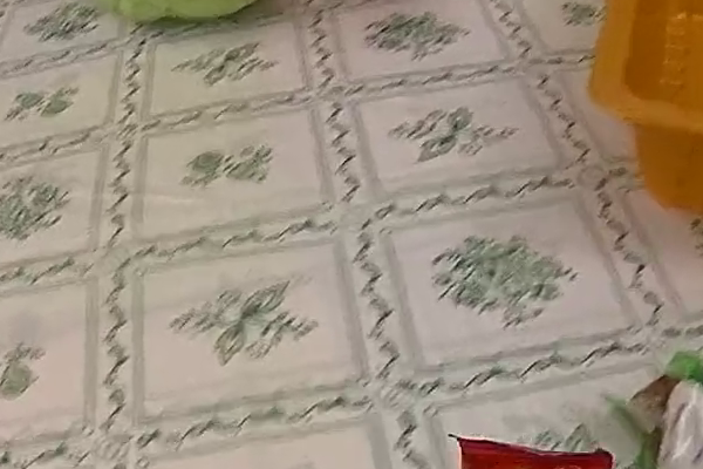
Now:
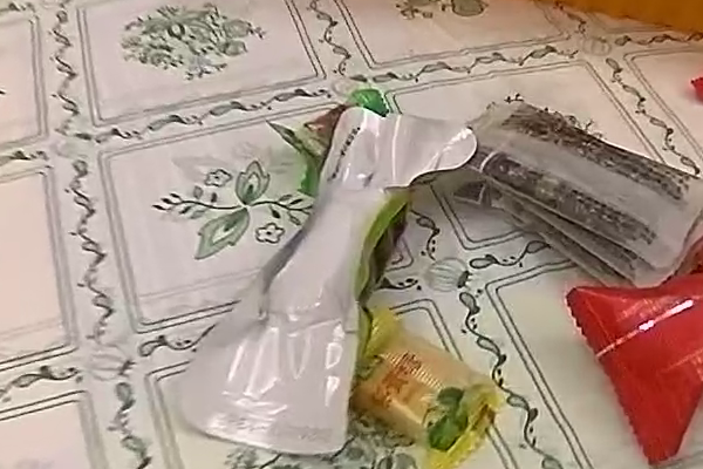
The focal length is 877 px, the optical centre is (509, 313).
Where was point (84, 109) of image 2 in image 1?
[403, 354]
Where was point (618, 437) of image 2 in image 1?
out of view
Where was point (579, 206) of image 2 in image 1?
out of view
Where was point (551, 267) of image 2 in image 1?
out of view
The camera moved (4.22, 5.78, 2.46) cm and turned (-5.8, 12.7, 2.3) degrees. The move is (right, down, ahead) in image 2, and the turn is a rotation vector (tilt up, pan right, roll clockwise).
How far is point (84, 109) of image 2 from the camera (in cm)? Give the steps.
In image 1: (403, 354)
Lens distortion: too large to triangulate
Estimated depth ≈ 27.3 cm
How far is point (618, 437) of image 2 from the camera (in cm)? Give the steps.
In image 1: out of view, so can't triangulate
Estimated depth ≈ 24.0 cm
